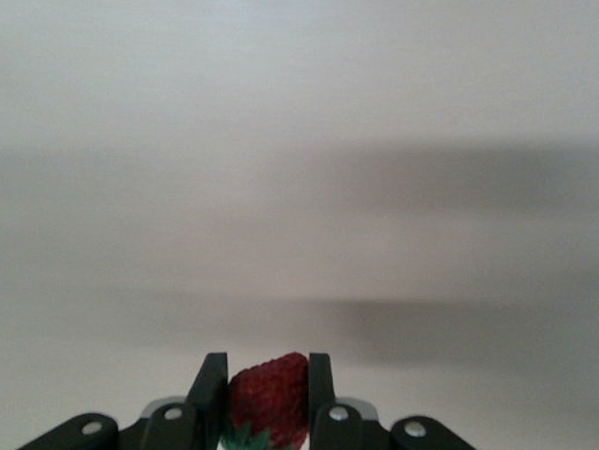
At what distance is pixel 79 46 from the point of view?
21.3 cm

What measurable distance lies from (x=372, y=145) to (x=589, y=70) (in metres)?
0.094

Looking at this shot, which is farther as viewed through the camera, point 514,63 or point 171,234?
point 171,234

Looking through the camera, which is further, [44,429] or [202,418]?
[44,429]

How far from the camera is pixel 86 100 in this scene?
220mm

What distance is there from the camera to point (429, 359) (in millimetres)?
234

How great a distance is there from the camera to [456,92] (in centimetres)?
19.3

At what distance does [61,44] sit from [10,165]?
0.240 ft

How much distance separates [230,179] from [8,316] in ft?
0.555

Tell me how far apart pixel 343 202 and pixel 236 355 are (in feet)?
0.352

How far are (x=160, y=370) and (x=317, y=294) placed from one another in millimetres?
108

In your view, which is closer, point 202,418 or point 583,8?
point 202,418

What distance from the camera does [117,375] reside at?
268 millimetres

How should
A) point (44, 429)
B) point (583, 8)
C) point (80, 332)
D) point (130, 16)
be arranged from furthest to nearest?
point (44, 429) > point (80, 332) > point (130, 16) > point (583, 8)

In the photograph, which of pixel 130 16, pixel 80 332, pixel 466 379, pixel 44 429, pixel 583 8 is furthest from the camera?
pixel 44 429

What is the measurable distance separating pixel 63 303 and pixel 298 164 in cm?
16.3

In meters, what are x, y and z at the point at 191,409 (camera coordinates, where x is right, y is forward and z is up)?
(-0.029, 0.120, -0.050)

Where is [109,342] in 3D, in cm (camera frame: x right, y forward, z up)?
(-11.2, 26.2, -6.9)

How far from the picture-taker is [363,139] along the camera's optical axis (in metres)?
0.205

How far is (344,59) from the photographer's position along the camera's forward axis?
0.196 m

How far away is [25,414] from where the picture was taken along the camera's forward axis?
0.953ft

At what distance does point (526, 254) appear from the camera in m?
0.210

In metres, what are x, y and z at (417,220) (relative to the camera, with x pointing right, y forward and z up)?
(0.056, 0.213, 0.002)
